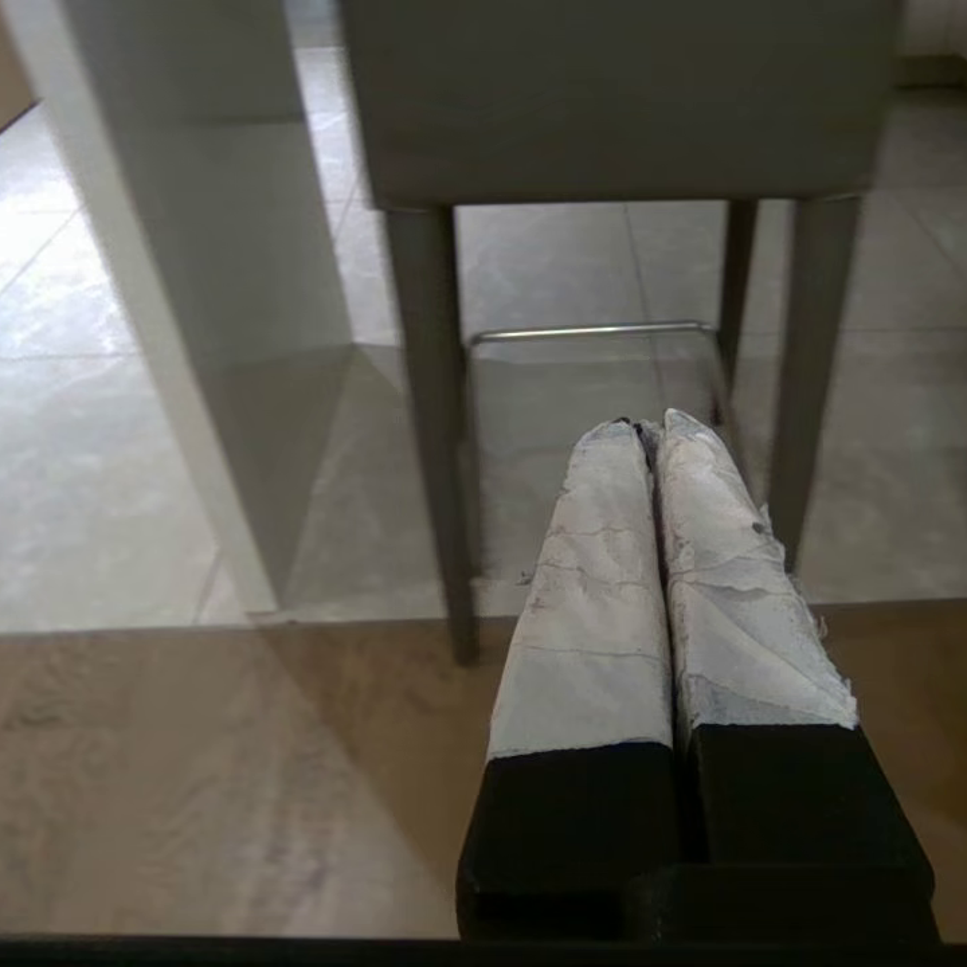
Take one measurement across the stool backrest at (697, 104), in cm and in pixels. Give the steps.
Physical span ≈ 36.3 cm
Opposite edges: (357, 104), (885, 104)
Span in the image = 885 − 357 = 528 px
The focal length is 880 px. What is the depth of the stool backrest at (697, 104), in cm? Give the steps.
Distance from the camera = focal length × physical span / span in the image = 880 × 36.3 / 528 = 60.5 cm
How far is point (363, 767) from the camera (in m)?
0.90
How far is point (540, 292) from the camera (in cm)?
163.0
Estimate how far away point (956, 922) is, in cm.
78.2
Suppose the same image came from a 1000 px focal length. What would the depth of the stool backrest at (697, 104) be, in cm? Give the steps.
Distance from the camera = focal length × physical span / span in the image = 1000 × 36.3 / 528 = 68.8 cm
